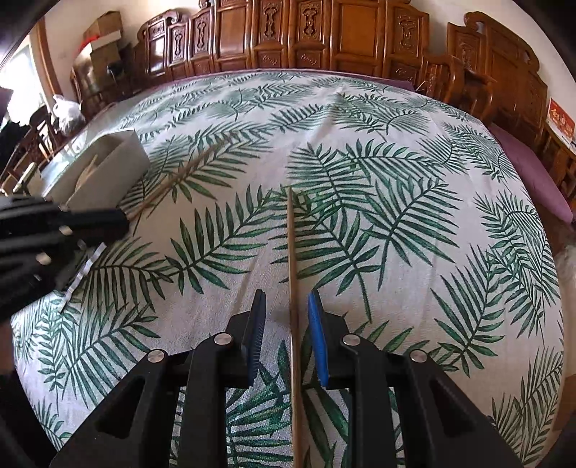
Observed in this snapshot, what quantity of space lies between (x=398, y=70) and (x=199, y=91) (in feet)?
3.041

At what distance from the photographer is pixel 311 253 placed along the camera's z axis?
15.0cm

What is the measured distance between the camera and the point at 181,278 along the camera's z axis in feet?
0.472

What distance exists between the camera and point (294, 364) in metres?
0.110

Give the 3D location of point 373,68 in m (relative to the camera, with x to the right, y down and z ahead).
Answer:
(0.421, -0.845, 0.760)

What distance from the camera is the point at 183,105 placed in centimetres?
36.0

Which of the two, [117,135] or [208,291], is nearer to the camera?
[208,291]

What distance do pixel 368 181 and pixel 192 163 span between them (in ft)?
0.612

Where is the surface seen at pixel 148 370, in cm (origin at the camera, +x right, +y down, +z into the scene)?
(-4.8, 4.4, 5.6)

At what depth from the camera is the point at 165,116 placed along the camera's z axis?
1.112ft

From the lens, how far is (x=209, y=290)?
0.453ft

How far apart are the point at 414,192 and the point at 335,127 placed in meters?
0.134

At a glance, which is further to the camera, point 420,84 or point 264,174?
point 420,84

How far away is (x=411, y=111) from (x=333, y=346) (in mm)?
404

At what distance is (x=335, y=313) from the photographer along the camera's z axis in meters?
0.126

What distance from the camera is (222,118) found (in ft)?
0.946

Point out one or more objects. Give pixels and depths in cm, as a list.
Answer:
- held chopstick (179,176): 21.1 cm

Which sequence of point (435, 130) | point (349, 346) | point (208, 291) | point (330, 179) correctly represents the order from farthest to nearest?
point (435, 130) > point (330, 179) > point (208, 291) > point (349, 346)
